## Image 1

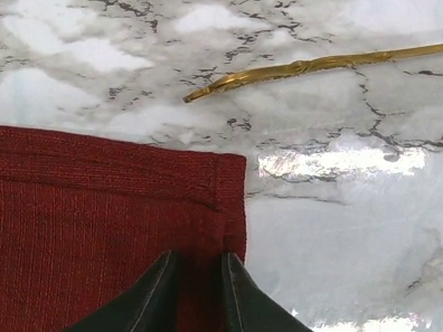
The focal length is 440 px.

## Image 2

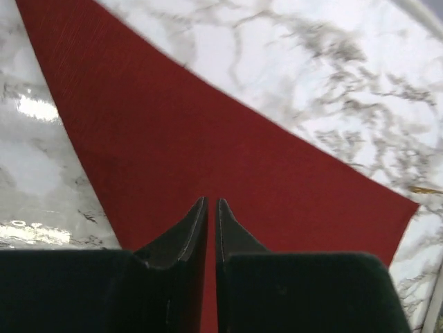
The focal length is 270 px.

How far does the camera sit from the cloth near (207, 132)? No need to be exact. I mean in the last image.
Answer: 9 inches.
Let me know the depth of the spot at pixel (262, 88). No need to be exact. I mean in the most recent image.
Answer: 10 inches.
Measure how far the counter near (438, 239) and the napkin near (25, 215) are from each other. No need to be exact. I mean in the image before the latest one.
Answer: 6 inches.
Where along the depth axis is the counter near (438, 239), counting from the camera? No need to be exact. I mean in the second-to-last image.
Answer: 6 inches.
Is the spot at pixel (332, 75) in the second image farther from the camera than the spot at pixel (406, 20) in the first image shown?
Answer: Yep.
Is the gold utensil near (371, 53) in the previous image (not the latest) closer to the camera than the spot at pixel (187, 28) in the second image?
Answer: Yep.
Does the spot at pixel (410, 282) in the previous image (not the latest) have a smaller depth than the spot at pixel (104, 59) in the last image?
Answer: Yep.
